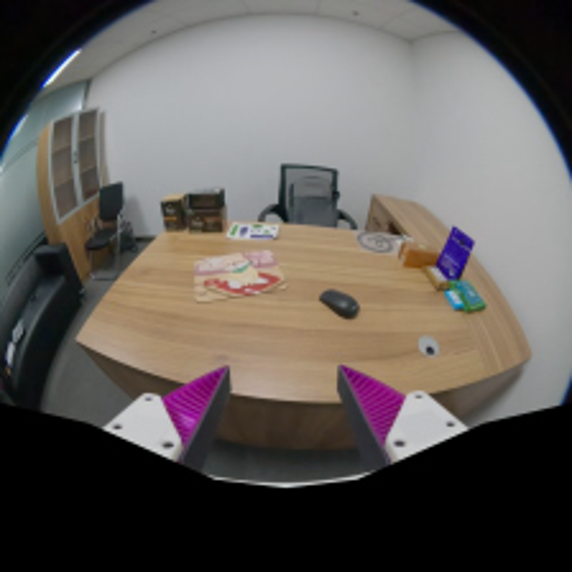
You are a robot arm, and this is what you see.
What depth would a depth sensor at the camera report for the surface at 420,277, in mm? 703
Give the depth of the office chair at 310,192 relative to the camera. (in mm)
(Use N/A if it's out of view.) 1409
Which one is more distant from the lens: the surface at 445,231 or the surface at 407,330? surface at 445,231
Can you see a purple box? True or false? True
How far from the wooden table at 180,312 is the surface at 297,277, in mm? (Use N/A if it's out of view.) 348
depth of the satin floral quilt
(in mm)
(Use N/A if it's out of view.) N/A
